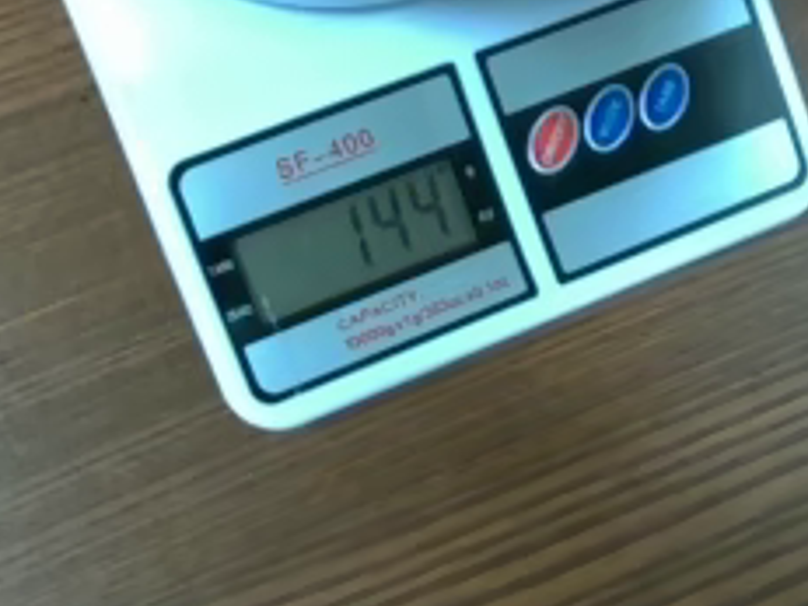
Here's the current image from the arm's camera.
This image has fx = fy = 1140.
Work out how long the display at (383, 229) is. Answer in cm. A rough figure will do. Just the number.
5
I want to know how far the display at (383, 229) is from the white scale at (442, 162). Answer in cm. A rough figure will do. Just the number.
2
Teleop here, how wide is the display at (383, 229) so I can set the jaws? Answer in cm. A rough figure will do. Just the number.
2
